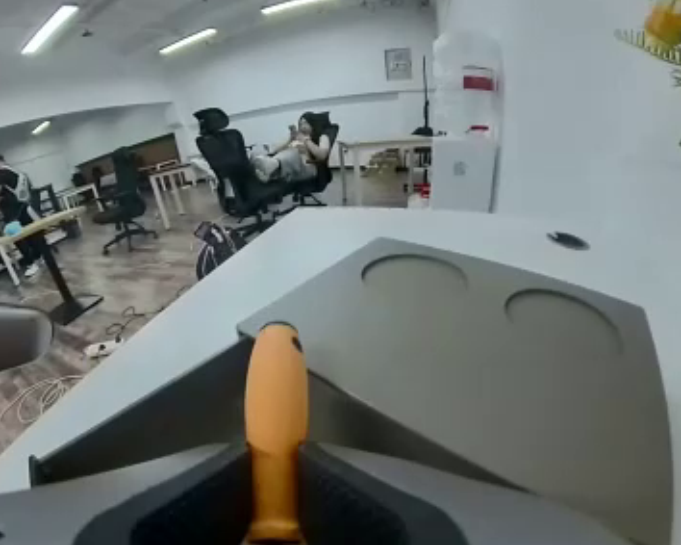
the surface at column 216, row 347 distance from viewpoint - 22.5 cm
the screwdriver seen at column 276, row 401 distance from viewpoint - 10.8 cm
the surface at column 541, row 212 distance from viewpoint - 79.4 cm
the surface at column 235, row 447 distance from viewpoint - 8.9 cm
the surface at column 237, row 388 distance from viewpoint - 18.2 cm
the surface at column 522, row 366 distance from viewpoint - 14.3 cm
